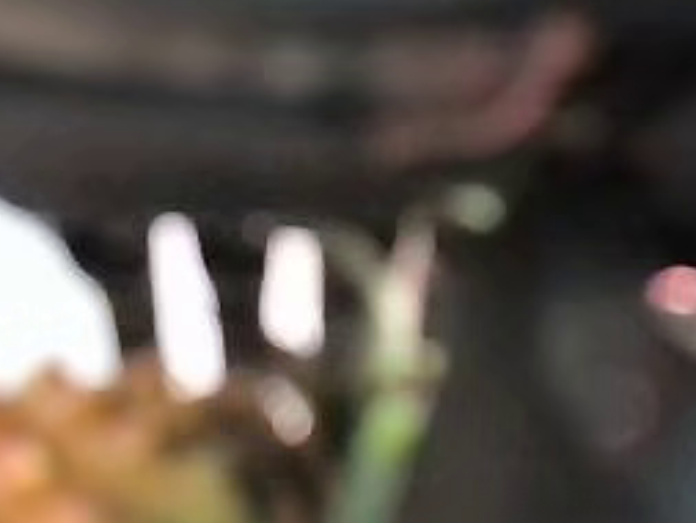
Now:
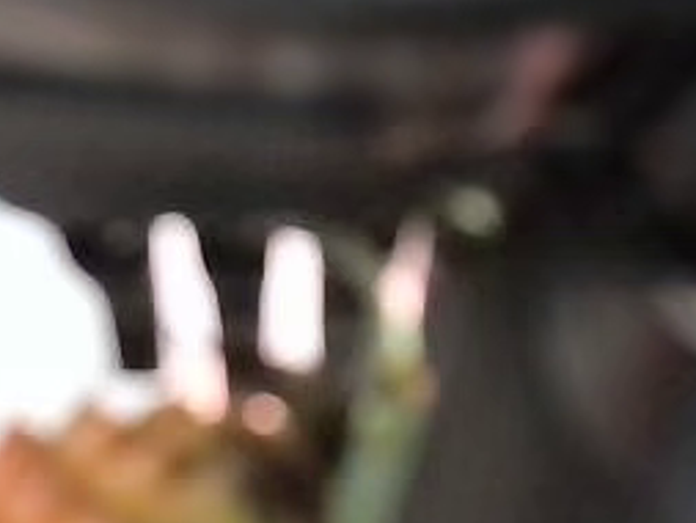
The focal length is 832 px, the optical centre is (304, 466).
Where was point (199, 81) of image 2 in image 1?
on the gripper
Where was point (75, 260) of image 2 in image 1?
on the gripper
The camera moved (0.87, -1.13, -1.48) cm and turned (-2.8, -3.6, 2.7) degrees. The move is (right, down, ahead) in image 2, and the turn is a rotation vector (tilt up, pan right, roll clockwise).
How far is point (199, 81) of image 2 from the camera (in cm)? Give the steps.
In image 1: it moves with the camera, so can't triangulate
Estimated depth ≈ 5.2 cm
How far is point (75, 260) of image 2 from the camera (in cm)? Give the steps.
In image 1: it moves with the camera, so can't triangulate
Estimated depth ≈ 12.8 cm
